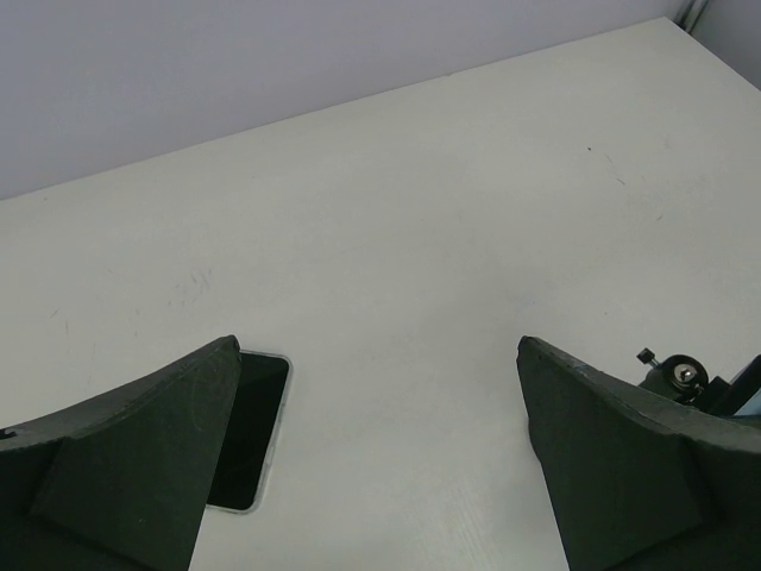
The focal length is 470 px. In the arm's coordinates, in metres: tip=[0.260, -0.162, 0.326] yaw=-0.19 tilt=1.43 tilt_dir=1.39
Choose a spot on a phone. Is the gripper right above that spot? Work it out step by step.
Phone: pixel (250, 434)
Spot straight below the gripper: (399, 494)
Gap right in the picture ≈ -0.140 m
Gap up in the picture ≈ 0.051 m
Picture right, in the arm's axes = (cos(yaw), sin(yaw)) = (cos(-0.19), sin(-0.19)) = (0.982, -0.189)
Picture up, in the arm's axes = (-sin(yaw), cos(yaw)) = (0.189, 0.982)
Move = gap right * picture right + gap up * picture up = -0.140 * (0.982, -0.189) + 0.051 * (0.189, 0.982) = (-0.128, 0.077) m
Target = tip + move = (0.260, -0.162) + (-0.128, 0.077) = (0.132, -0.085) m
Length of the move = sqrt((-0.128)^2 + 0.077^2) = 0.149 m
Lined up (within 0.02 m)? 0.149 >= 0.02, so no
